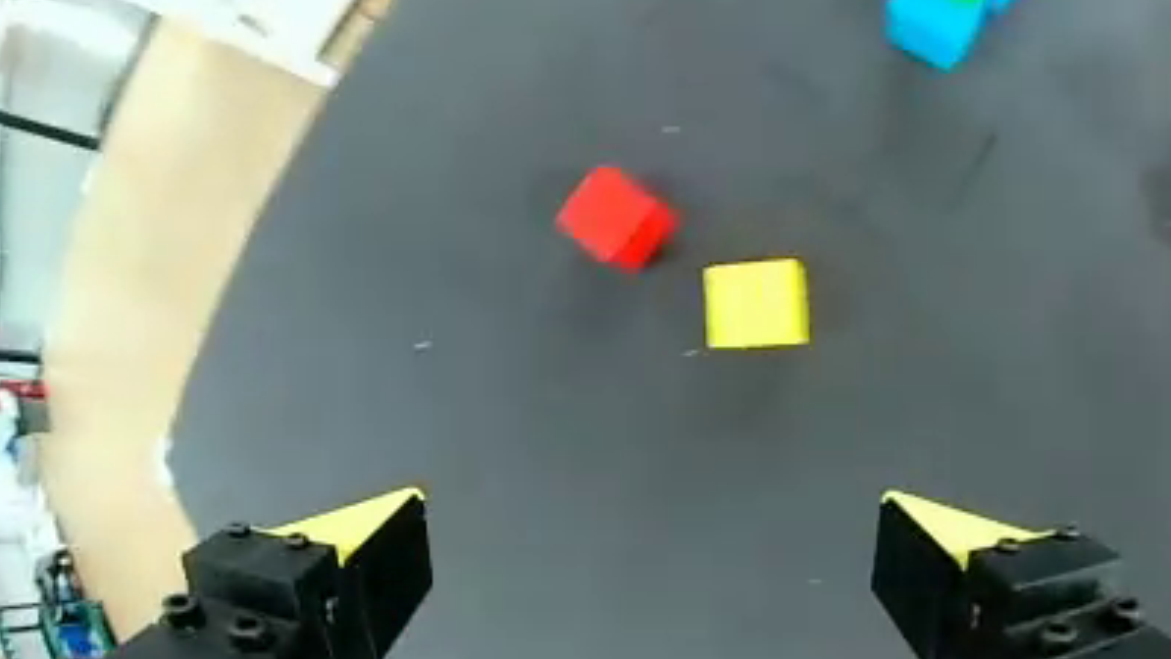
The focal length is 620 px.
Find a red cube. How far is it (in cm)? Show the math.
Location: (616, 219)
Opposite edges: (590, 253), (644, 187)
Apparent size = √((644 - 590)² + (253 - 187)²) = 85 px
Physical size ≈ 3.4 cm
Depth = focal length × physical size / apparent size = 620 × 3.4 / 85 = 24.8 cm
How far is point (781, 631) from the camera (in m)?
0.220
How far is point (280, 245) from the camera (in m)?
0.355
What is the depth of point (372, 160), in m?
0.335
